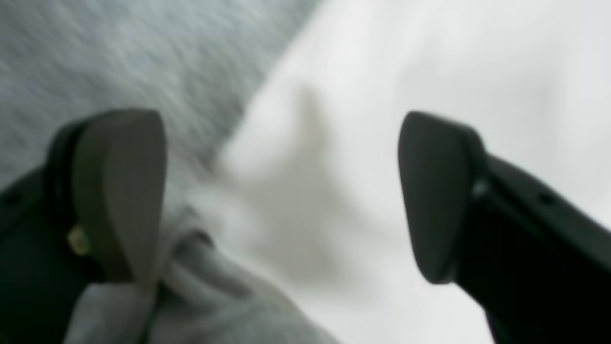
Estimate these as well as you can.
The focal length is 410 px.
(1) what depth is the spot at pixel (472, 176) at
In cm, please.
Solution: That's 8 cm.
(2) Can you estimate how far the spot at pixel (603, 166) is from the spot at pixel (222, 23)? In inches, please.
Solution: Best guess: 6 in.
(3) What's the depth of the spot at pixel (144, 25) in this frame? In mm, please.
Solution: Depth: 152 mm.
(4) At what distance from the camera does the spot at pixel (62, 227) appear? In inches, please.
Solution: It's 3 in away.
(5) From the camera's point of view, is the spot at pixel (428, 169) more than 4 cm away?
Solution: yes
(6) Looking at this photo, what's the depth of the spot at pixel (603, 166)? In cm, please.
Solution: Somewhere near 16 cm.
